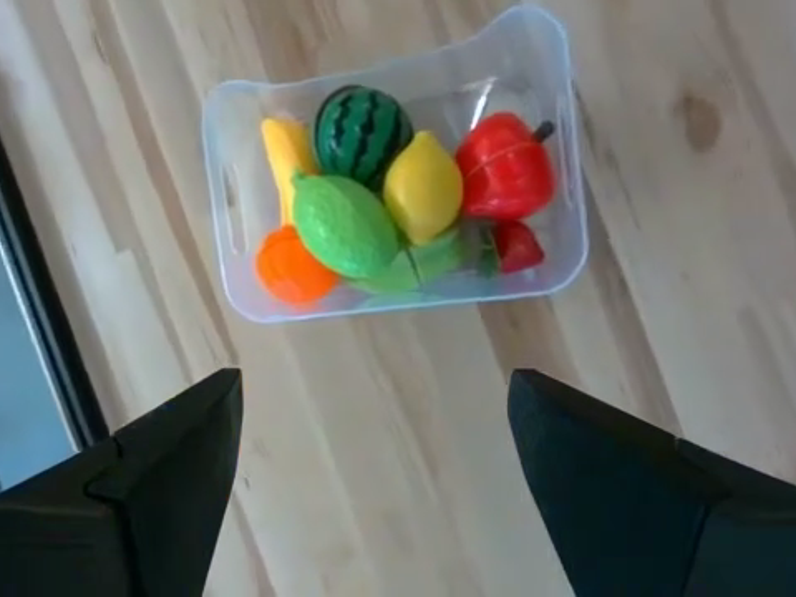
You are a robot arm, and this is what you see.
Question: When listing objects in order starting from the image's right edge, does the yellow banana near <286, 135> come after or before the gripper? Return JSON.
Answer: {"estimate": "after"}

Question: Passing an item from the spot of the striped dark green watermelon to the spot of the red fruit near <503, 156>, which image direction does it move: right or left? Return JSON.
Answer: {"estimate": "right"}

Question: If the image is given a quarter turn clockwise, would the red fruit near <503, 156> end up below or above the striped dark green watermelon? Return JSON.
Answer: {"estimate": "below"}

